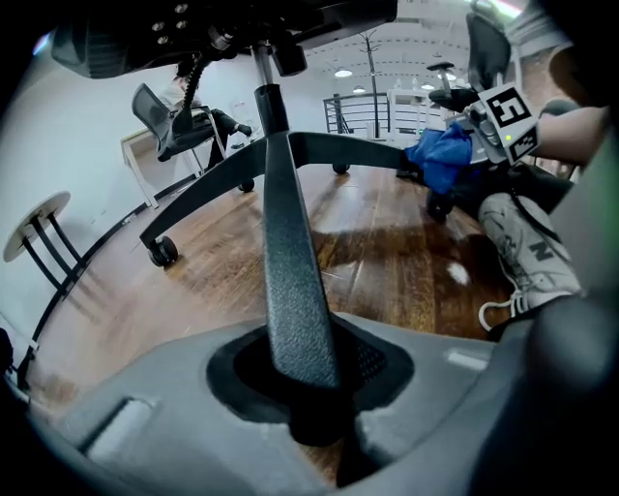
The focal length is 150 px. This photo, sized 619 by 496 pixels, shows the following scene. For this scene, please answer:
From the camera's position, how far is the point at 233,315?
16.3cm

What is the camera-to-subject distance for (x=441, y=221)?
9.06 inches

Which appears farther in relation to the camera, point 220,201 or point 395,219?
point 220,201

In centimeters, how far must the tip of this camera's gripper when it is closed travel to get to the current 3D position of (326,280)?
7.7

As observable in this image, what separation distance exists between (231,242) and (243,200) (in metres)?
0.25

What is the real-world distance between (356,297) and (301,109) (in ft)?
13.03

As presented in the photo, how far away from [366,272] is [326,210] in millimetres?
180

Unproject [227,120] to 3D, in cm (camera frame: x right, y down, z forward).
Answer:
(-72.4, -109.0, 95.2)

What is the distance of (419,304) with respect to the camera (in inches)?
5.32

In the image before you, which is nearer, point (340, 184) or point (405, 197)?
point (405, 197)

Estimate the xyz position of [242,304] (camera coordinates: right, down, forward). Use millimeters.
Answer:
(-89, 79, 174)

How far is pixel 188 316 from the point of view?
0.541 ft

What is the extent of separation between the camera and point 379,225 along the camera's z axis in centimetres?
25.2

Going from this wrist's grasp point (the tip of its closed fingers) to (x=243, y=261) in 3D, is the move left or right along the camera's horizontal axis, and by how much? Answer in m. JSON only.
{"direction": "left", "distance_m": 0.123}

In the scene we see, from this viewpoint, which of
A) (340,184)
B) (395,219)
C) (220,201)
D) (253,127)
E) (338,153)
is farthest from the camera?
(253,127)

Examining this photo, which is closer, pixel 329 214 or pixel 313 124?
pixel 329 214

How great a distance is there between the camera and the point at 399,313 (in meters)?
0.13

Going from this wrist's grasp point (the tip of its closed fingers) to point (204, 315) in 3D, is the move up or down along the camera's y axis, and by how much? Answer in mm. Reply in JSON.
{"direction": "down", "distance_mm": 45}

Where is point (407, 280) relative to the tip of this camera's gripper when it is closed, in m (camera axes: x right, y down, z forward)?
(0.114, -0.008, 0.051)

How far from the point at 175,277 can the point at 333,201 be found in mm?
389

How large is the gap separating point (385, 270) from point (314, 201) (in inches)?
9.90

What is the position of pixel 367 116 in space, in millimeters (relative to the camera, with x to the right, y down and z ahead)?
(1364, -3077, 2717)

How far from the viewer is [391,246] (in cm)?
20.8

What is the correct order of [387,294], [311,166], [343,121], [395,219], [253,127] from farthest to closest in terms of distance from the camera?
[343,121]
[253,127]
[311,166]
[395,219]
[387,294]

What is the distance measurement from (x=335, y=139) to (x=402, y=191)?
247 mm

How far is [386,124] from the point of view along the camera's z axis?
222.9 centimetres

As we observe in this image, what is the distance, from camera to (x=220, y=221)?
379mm
